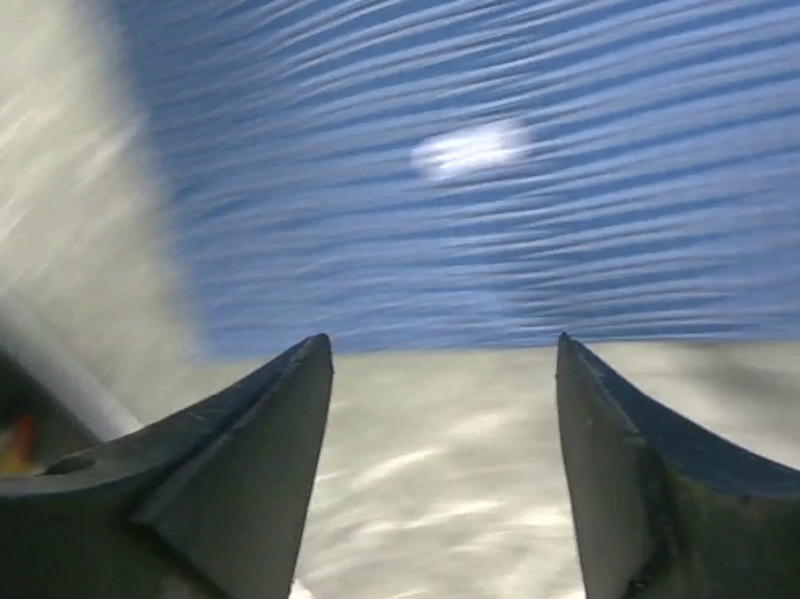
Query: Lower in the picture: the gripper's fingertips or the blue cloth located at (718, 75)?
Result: the gripper's fingertips
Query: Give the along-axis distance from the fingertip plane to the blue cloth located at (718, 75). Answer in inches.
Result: ~3.2 inches
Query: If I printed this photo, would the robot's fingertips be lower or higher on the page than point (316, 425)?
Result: higher
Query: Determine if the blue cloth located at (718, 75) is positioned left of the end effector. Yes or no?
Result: no
